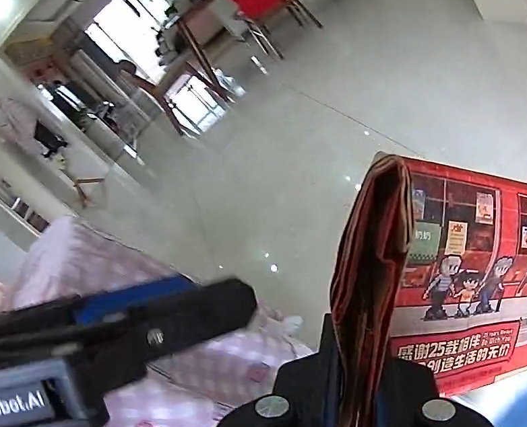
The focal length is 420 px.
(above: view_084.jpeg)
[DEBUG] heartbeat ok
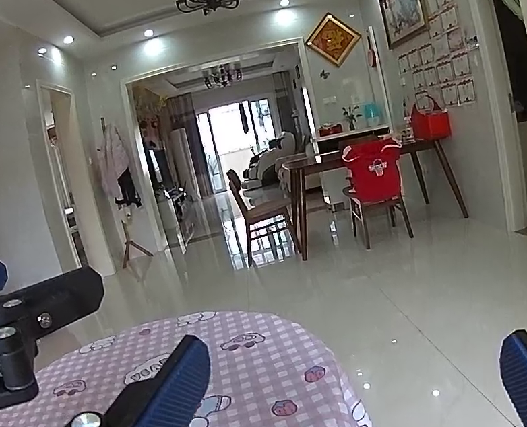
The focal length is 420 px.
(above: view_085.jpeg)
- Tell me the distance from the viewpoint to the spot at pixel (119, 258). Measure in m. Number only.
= 4.58
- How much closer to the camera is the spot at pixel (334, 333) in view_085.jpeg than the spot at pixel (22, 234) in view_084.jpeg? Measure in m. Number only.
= 1.19
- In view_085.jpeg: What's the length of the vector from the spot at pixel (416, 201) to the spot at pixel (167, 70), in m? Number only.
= 3.18
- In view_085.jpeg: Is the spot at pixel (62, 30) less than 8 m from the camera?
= yes
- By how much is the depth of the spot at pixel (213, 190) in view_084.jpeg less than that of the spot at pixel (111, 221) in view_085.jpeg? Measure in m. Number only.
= 2.45
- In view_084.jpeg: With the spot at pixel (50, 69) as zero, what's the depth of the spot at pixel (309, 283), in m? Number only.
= -3.30
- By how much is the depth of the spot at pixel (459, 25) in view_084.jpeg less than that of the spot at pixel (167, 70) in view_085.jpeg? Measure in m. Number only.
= 3.06
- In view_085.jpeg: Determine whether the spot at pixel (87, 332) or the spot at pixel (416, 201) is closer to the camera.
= spot at pixel (87, 332)
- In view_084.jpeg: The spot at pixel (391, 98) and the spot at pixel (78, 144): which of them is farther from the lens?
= spot at pixel (78, 144)
